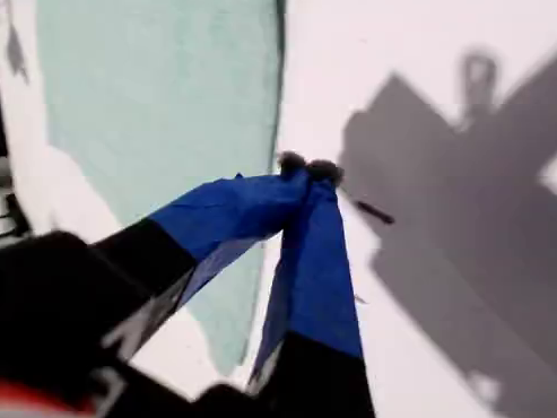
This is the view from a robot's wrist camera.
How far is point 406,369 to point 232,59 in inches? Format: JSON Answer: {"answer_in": 5.1}
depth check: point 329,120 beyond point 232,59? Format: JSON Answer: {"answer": false}
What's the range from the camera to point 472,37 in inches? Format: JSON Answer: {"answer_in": 5.2}
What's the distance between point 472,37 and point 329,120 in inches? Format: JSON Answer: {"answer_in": 2.3}
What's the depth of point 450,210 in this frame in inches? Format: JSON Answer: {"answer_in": 5.8}
